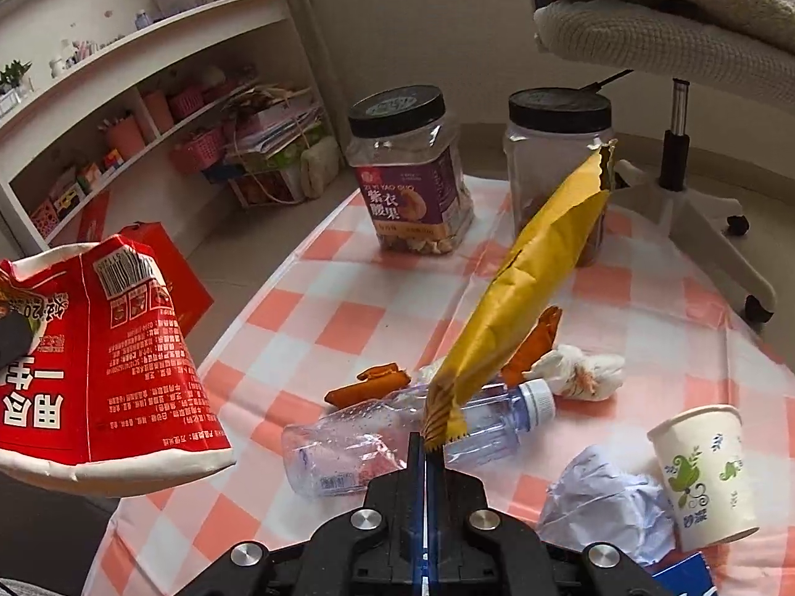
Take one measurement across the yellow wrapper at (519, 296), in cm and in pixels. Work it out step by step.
Actual size ≈ 1.4 cm
Endpoints: (492, 280), (541, 310)
Size in the image = √((541 − 492)² + (310 − 280)²) = 57 px
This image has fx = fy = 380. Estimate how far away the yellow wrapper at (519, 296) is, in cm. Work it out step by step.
Depth = focal length × actual size ÷ size in the image = 380 × 1.4 ÷ 57 = 9.3 cm
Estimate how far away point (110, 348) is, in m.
0.099
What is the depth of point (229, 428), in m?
0.318
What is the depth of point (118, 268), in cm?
9.7
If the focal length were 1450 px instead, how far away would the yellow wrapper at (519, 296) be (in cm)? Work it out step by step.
Depth = focal length × actual size ÷ size in the image = 1450 × 1.4 ÷ 57 = 35.6 cm
